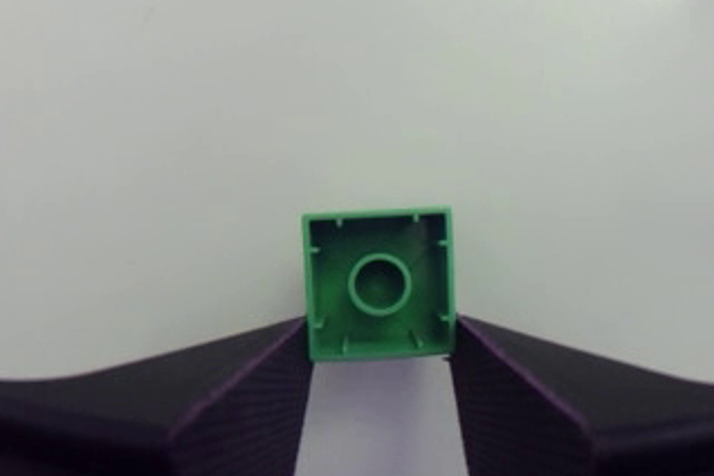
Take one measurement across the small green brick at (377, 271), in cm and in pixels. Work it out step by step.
Real span ≈ 3.1 cm
Edge pixels: (375, 211), (382, 357)
Span in pixels = sqrt((382 - 375)^2 + (357 - 211)^2) = 146 px
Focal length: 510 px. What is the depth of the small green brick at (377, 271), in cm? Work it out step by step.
Depth = focal length * real span / span in pixels = 510 * 3.1 / 146 = 10.8 cm
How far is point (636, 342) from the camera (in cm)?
12.6
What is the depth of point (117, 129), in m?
0.158
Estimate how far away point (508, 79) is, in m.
0.141
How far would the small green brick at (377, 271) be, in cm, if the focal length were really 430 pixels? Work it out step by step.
Depth = focal length * real span / span in pixels = 430 * 3.1 / 146 = 9.1 cm
